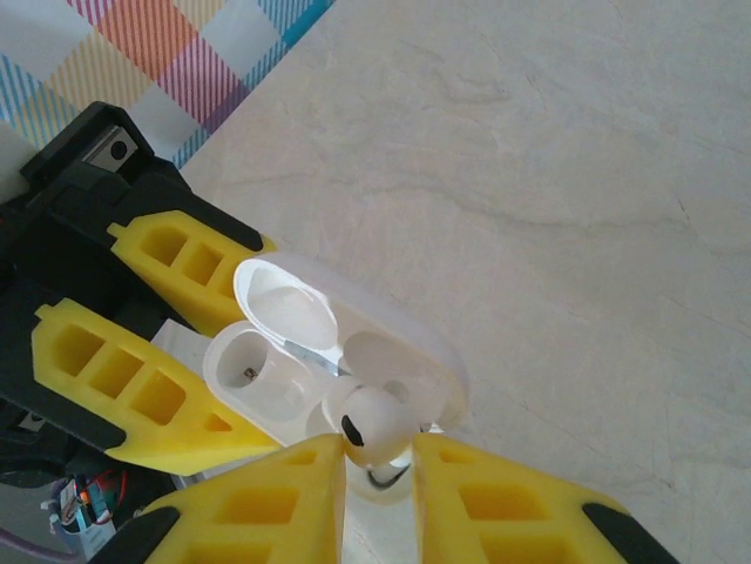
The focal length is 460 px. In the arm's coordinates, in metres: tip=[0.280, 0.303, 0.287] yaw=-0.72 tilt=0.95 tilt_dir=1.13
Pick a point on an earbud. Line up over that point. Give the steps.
Earbud: at (373, 425)
Where the gripper would land: (377, 457)
Error right in the picture: about 0.000 m
Error up in the picture: about 0.006 m
Picture right, in the arm's axes = (cos(yaw), sin(yaw)) = (cos(-0.72), sin(-0.72)) = (0.752, -0.659)
Picture up, in the arm's axes = (-sin(yaw), cos(yaw)) = (0.659, 0.752)
Move = error right * picture right + error up * picture up = 0.000 * (0.752, -0.659) + 0.006 * (0.659, 0.752) = (0.004, 0.005) m
Goal = tip + move = (0.280, 0.303) + (0.004, 0.005) = (0.284, 0.308) m
Distance to move = sqrt(0.004^2 + 0.005^2) = 0.006 m
Lined up already (within 0.02 m)? 0.006 < 0.02, so yes
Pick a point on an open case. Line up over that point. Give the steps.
Open case: at (270, 364)
Where the gripper would land: (377, 457)
Error right in the picture: about -0.028 m
Error up in the picture: about 0.023 m
Picture right, in the arm's axes = (cos(yaw), sin(yaw)) = (cos(-0.72), sin(-0.72)) = (0.752, -0.659)
Picture up, in the arm's axes = (-sin(yaw), cos(yaw)) = (0.659, 0.752)
Move = error right * picture right + error up * picture up = -0.028 * (0.752, -0.659) + 0.023 * (0.659, 0.752) = (-0.006, 0.036) m
Goal = tip + move = (0.280, 0.303) + (-0.006, 0.036) = (0.274, 0.339) m
Distance to move = sqrt((-0.006)^2 + 0.036^2) = 0.036 m
Lined up already (within 0.02 m)? 0.036 >= 0.02, so no
